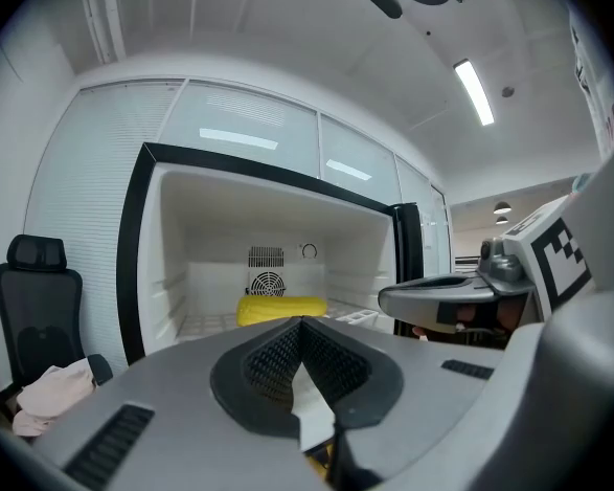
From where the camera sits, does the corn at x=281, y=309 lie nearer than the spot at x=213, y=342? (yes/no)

No.

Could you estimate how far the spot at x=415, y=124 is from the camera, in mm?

That's 1866 mm.

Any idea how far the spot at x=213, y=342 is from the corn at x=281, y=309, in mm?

Looks like 147 mm.

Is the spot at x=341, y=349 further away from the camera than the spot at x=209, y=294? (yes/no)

No.

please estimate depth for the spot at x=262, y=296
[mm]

Maybe 218 mm.

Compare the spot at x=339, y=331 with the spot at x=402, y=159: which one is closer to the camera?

That's the spot at x=339, y=331.

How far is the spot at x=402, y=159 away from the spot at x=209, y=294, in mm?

Looks like 2375 mm.

